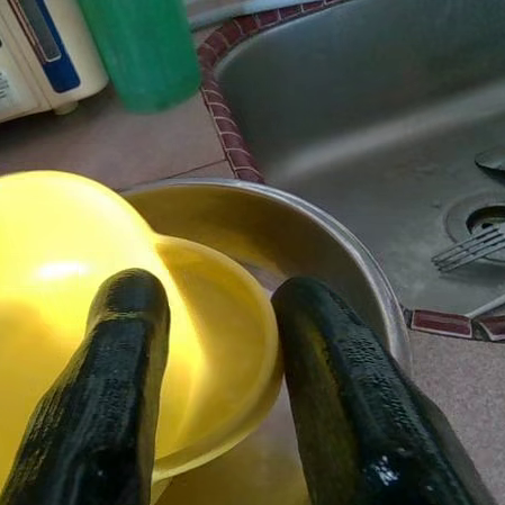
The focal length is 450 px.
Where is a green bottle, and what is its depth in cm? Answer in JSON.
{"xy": [143, 38], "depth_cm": 26.7}
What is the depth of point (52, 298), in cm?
14.7
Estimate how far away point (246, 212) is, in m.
0.174
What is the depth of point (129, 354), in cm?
6.9
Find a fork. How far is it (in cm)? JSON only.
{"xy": [497, 236], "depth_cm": 36.1}
